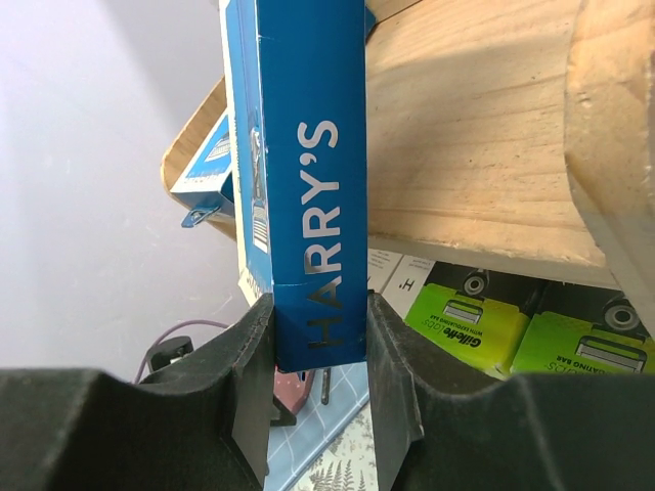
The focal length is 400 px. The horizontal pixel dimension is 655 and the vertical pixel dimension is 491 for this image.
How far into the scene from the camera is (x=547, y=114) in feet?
0.465

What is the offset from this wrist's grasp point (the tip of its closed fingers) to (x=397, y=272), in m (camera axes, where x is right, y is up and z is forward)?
(0.074, -0.004, 0.268)

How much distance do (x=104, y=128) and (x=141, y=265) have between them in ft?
0.881

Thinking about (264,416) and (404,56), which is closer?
(264,416)

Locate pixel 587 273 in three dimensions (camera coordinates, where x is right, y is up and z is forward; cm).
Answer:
(7.1, -0.6, 10.8)

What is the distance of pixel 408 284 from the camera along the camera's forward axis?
15.56 inches

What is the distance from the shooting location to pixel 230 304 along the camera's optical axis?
919 millimetres

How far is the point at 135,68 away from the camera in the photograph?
27.91 inches

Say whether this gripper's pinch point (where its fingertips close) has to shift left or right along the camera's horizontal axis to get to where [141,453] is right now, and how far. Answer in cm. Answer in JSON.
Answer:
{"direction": "left", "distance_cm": 1.9}

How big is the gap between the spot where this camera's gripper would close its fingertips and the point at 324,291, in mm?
17

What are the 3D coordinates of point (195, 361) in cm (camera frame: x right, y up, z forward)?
(-2.7, -2.3, 8.3)

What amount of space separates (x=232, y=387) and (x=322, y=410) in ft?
2.308

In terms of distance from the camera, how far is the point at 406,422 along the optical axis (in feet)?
0.229

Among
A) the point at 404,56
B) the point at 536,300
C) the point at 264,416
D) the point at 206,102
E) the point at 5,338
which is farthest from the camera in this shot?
the point at 5,338

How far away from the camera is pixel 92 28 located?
666 millimetres

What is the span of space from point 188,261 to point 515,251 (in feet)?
2.657

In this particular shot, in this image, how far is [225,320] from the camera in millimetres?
926

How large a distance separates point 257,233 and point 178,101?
0.713 meters

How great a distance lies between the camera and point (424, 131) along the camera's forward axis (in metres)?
0.191

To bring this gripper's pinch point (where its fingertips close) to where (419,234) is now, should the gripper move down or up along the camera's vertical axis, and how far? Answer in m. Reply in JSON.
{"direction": "up", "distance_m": 0.025}

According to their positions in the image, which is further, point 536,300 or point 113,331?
point 113,331

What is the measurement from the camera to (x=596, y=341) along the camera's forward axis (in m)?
0.239

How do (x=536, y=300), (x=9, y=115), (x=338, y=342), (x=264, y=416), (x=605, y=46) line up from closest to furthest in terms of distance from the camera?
(x=605, y=46)
(x=264, y=416)
(x=338, y=342)
(x=536, y=300)
(x=9, y=115)

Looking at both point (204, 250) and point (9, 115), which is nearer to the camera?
point (9, 115)

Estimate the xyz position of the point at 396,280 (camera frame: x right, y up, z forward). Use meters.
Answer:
(0.070, -0.032, 0.412)

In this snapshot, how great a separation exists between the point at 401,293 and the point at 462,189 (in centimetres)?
25.5

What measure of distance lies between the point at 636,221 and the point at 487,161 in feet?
0.246
